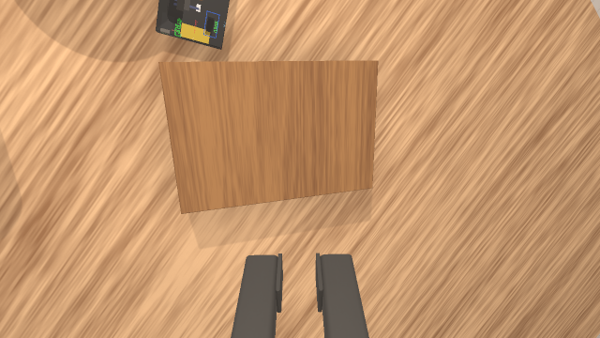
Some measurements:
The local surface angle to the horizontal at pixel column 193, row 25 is 0°.
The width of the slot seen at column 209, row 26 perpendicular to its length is 0.005 m.
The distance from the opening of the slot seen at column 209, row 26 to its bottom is 0.007 m.
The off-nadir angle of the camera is 23°.
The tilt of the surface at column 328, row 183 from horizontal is 0°.
